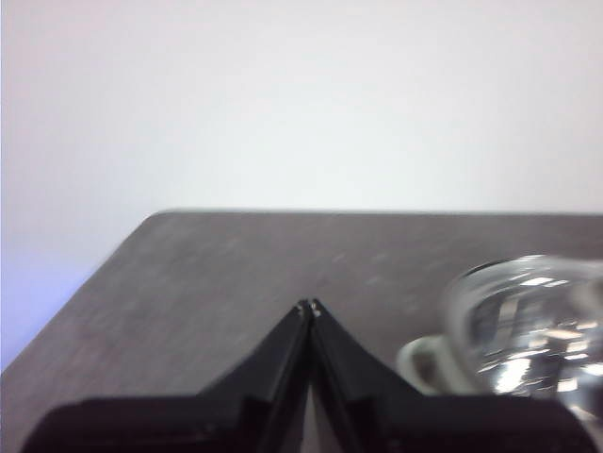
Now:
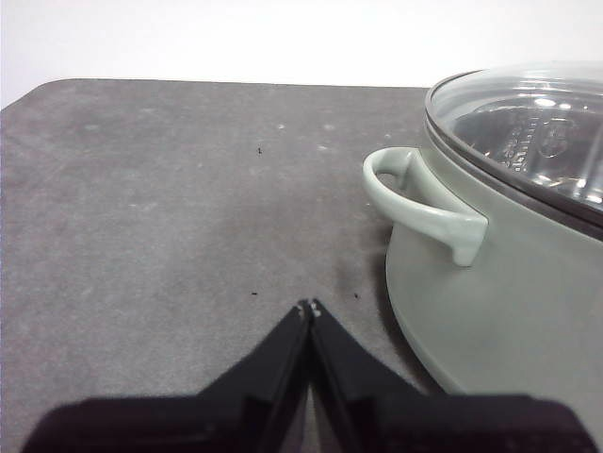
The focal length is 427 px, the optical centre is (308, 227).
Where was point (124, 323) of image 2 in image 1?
out of view
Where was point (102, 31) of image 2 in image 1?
[199, 176]
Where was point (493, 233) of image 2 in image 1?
hidden
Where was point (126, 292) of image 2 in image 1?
hidden
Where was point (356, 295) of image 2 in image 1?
hidden
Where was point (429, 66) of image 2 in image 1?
[468, 194]
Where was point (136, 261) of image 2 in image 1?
hidden
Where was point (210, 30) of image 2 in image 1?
[282, 173]
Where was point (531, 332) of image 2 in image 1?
out of view
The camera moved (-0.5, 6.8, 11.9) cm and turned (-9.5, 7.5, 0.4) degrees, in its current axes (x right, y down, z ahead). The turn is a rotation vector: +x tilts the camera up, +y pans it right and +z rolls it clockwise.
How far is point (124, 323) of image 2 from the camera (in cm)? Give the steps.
Match in image 1: out of view, so can't triangulate
Depth ≈ 27.6 cm
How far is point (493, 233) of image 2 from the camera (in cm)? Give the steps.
Match in image 1: hidden, so can't triangulate
Depth ≈ 17.7 cm
